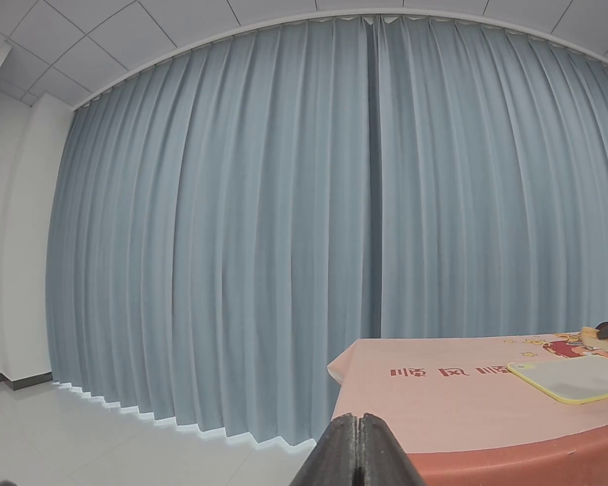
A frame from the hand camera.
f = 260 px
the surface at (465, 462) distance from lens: 0.140 meters
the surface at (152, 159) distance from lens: 1.728 meters
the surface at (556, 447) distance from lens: 0.116 meters
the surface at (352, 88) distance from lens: 1.464 meters
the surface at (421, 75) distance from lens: 1.378 meters
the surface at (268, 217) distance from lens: 1.428 meters
